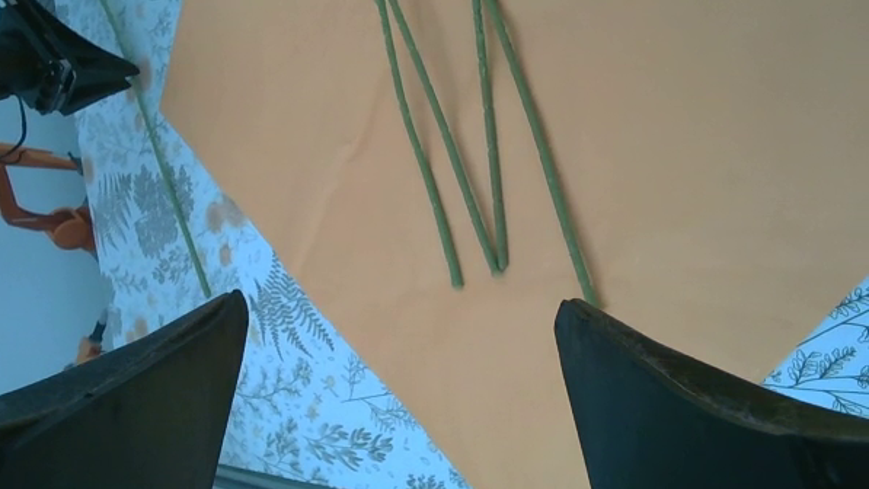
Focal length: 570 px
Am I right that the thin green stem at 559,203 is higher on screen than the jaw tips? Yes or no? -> Yes.
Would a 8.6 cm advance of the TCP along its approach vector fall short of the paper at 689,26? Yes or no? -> Yes.
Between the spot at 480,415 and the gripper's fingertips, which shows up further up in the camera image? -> The gripper's fingertips.
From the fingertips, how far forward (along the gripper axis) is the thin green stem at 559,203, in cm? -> Approximately 13 cm.
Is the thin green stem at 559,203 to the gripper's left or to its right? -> Right.
